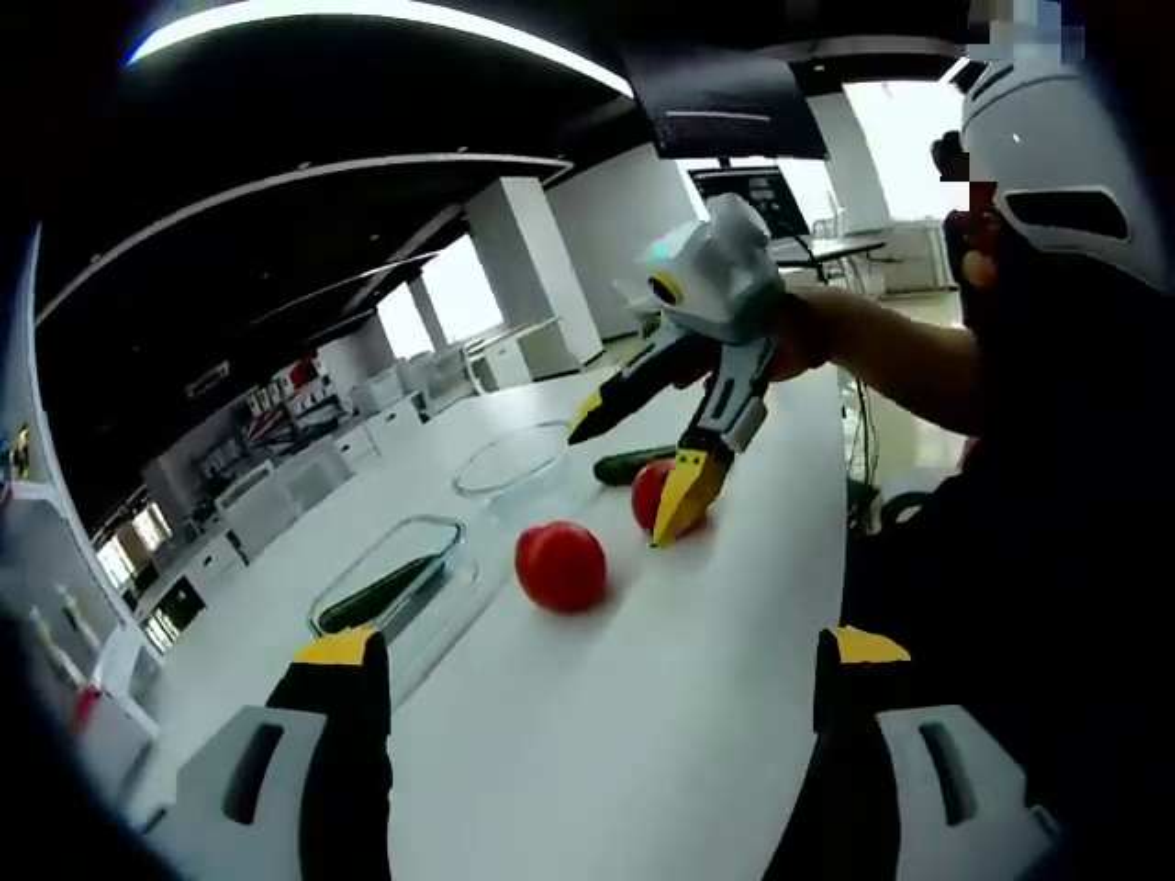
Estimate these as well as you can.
Any idea how wide the red tomato near (x=560, y=564) is?
A. 2.6 inches
B. 5.2 inches
Answer:
A
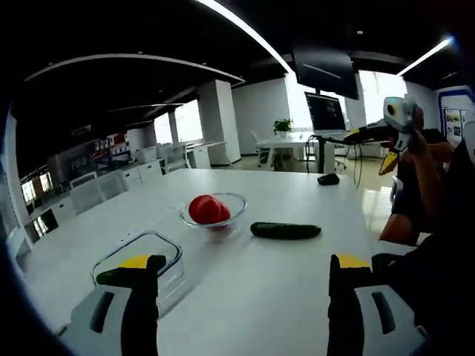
Any idea how wide the round red tomato near (x=205, y=208) is?
A. 4.8 inches
B. 2.6 inches
Answer:
B
